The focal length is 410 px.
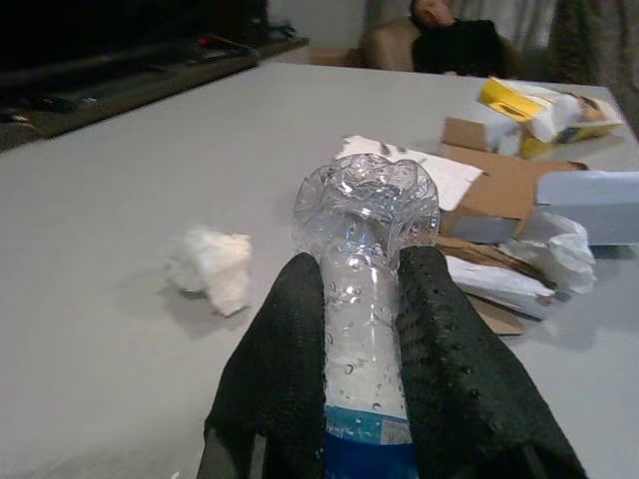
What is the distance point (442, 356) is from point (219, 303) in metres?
0.205

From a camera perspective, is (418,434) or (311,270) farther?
(311,270)

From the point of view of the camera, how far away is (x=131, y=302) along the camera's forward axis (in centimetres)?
27.8

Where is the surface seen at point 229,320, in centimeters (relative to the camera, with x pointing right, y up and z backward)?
(-6.2, -5.1, -26.3)

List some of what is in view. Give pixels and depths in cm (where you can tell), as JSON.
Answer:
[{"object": "tissue ball", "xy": [212, 267], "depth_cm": 25.0}, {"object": "clear crushed plastic bottle", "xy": [364, 240]}]

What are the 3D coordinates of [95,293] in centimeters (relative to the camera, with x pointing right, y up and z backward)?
(-16.1, -3.7, -28.6)

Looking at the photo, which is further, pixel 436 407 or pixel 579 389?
pixel 579 389

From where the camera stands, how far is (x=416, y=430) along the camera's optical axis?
0.064 metres

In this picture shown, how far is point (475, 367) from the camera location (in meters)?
0.060

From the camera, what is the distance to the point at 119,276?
0.988ft

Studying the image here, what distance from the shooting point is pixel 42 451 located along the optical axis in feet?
0.635

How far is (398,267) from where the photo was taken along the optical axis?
0.306 feet

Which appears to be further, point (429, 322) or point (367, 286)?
point (367, 286)

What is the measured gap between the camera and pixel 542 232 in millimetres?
252

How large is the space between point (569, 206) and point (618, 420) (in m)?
0.117

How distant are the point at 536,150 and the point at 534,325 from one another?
255mm

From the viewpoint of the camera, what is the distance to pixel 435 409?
0.200 feet

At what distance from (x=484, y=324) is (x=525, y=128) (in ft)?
1.371
